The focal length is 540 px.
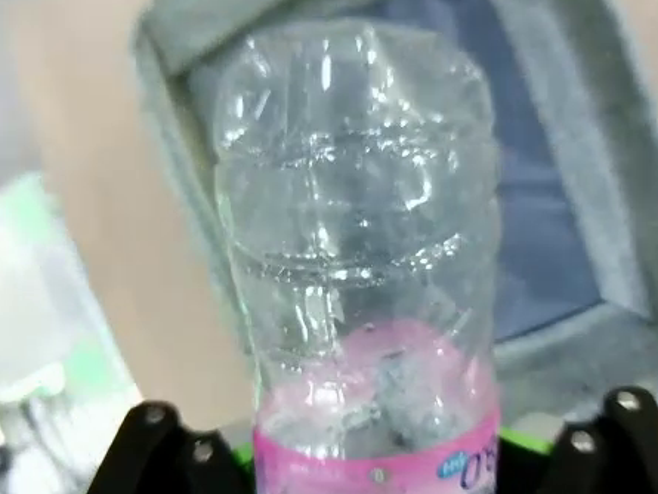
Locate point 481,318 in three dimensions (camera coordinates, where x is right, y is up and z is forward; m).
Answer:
(0.030, -0.014, 0.104)

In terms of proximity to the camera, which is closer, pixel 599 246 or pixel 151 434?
pixel 151 434

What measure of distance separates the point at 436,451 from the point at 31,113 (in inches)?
14.28

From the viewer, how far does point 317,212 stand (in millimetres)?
94

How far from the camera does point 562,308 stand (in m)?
0.297

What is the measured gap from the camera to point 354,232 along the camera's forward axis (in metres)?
0.093

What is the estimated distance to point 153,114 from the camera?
253 millimetres

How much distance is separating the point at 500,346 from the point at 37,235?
44.2 cm

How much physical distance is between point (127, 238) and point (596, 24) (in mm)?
300

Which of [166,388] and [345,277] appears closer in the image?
[345,277]

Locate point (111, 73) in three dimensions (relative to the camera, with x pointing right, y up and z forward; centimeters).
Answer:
(-14.4, 11.3, 32.6)

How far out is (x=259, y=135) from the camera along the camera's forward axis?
0.097m

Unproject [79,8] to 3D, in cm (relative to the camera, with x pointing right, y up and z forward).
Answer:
(-17.5, 16.3, 32.4)

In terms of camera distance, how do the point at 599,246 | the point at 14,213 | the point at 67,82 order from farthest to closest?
the point at 14,213, the point at 67,82, the point at 599,246

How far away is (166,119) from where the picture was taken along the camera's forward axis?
0.259 m

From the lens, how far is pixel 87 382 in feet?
1.674

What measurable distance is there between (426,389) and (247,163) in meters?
0.052

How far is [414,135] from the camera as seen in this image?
0.304 ft

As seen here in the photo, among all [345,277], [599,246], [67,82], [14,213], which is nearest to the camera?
[345,277]

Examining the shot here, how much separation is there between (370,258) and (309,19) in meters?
0.239

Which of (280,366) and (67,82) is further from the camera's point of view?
(67,82)

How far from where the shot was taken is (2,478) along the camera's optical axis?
55.3cm
